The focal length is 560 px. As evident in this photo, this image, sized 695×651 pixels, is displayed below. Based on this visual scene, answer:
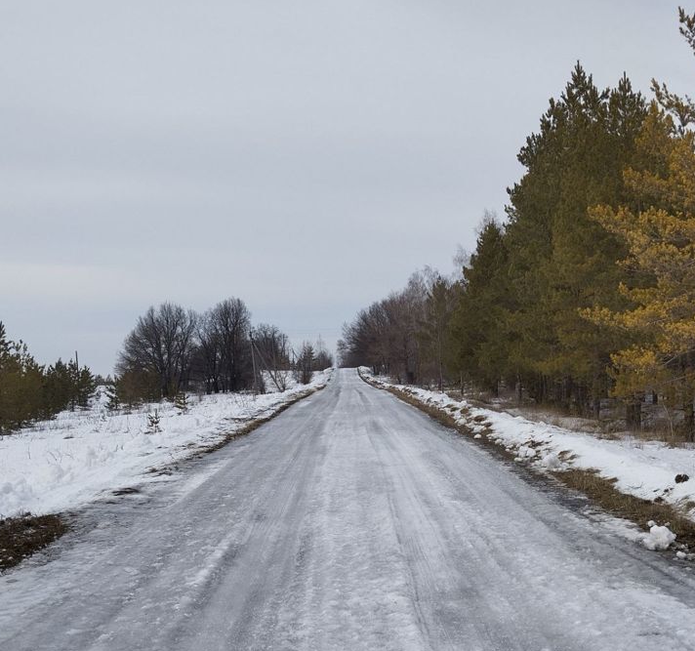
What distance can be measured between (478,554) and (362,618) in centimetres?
165

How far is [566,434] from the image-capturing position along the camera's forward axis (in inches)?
477

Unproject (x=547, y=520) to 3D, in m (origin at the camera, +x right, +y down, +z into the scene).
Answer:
(2.20, 2.15, 5.95)

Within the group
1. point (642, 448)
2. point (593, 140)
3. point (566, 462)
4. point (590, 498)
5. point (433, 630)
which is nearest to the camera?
point (433, 630)

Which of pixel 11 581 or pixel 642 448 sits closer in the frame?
pixel 11 581

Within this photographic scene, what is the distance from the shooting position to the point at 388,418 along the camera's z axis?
19.4 m

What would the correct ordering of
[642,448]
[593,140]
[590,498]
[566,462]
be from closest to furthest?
[590,498] → [566,462] → [642,448] → [593,140]

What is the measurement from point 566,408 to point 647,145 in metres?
12.6

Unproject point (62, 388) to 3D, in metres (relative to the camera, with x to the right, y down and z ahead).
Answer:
(-18.60, 4.27, 38.46)

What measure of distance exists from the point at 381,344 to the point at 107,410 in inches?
1726

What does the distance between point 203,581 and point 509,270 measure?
20.5 m

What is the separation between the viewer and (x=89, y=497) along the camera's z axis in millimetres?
8085

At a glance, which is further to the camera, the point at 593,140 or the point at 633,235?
the point at 593,140

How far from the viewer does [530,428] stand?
1297cm

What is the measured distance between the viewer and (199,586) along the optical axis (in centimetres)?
440

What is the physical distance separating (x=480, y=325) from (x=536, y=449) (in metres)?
17.8

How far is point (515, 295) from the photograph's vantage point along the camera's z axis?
23374 millimetres

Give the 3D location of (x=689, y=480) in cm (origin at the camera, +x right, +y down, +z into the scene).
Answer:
(433, 197, 673)

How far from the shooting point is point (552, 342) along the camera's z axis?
19.7 metres

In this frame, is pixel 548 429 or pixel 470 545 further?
pixel 548 429

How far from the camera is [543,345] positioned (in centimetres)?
1947

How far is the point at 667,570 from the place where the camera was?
171 inches

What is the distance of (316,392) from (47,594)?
40479 mm
